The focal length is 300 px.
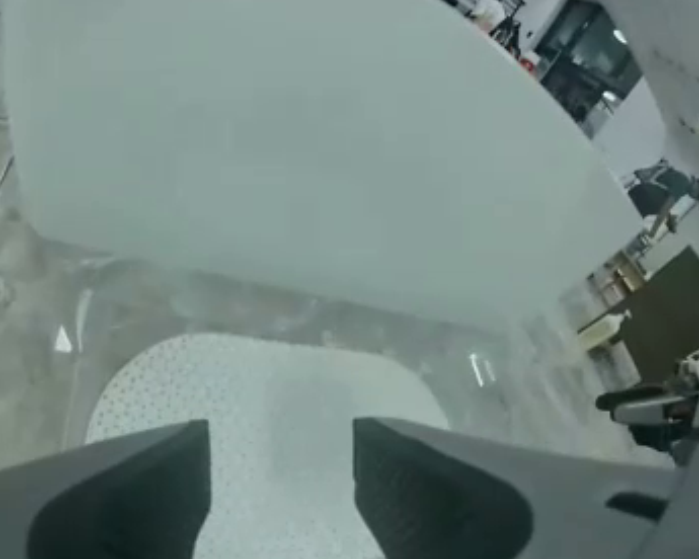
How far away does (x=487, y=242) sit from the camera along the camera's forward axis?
0.707m

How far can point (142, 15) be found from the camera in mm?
228

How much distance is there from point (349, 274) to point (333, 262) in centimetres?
5.9

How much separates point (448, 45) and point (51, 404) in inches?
28.95

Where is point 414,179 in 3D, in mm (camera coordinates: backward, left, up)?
(-528, -117, 174)

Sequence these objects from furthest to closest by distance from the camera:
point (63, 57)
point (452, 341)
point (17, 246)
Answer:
1. point (452, 341)
2. point (17, 246)
3. point (63, 57)

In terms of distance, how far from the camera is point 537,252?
2.584 feet

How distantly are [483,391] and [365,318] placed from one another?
0.410 metres

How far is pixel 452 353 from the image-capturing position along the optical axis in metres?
0.859

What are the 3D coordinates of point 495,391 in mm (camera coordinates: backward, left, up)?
(-863, -436, -326)

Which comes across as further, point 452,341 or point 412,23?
point 452,341

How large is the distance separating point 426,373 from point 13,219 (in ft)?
3.240

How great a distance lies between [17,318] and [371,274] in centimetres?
69.3

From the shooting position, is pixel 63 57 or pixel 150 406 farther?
pixel 150 406

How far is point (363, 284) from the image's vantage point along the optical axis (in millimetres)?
726

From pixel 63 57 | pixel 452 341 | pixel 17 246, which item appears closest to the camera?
pixel 63 57

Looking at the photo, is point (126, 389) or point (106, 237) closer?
point (126, 389)

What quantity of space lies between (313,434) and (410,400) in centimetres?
26.1

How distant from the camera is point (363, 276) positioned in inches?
27.75

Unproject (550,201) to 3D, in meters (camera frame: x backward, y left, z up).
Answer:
(-0.647, -0.459, 0.170)

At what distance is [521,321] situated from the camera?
1.088m

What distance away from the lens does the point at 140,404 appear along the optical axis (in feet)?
1.158

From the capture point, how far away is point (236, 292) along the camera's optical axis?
23.23 inches
